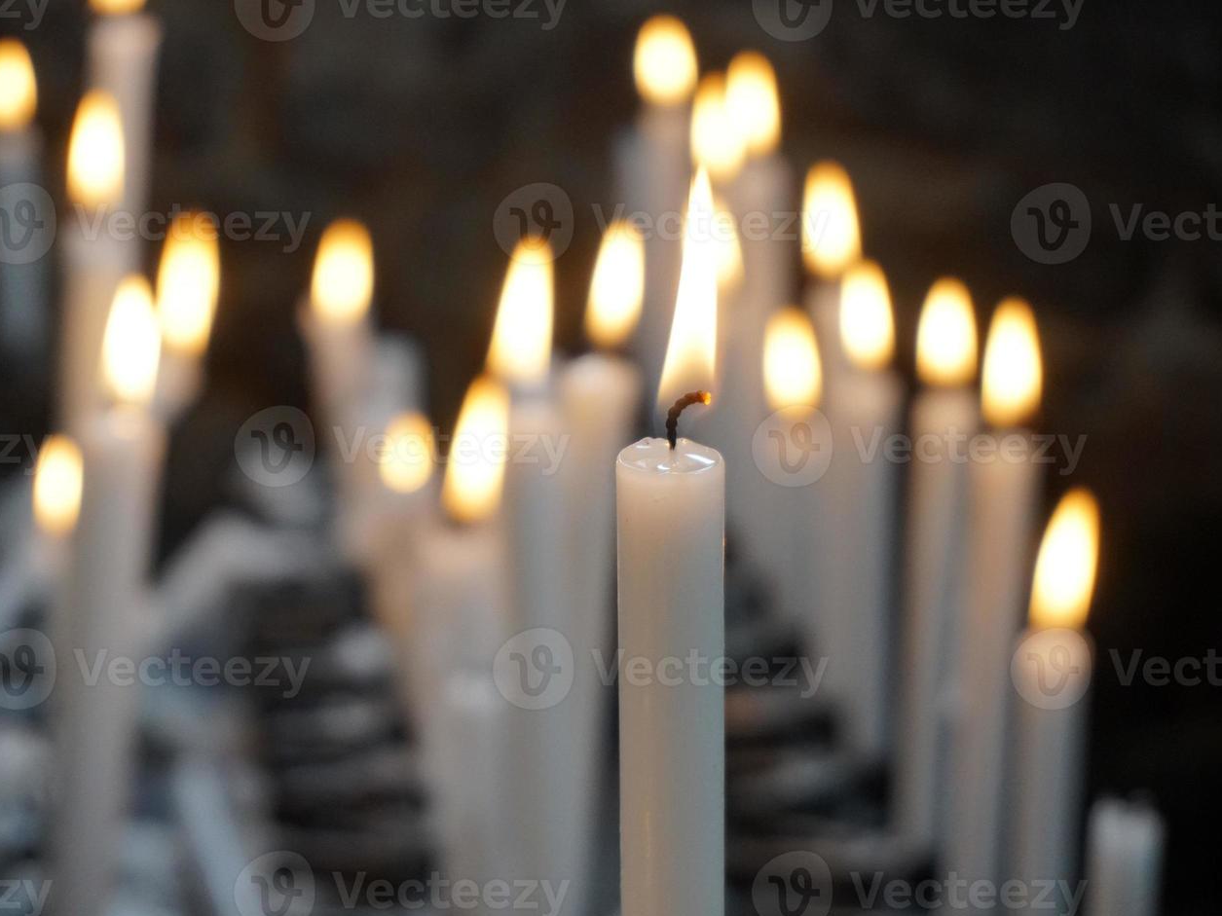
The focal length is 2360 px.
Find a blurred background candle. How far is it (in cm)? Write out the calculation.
Position in the image: (935, 549)
Endpoints: (917, 841), (951, 279)
Apparent size = √((951 − 917)² + (841 − 279)²) = 563 px
Physical size ≈ 17.0 cm
Distance from the camera = focal length × physical size / apparent size = 2360 × 17.0 / 563 = 71.3 cm
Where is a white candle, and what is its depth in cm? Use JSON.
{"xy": [993, 604], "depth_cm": 65.1}
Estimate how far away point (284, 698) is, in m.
0.725
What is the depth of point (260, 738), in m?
0.707
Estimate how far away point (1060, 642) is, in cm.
60.5
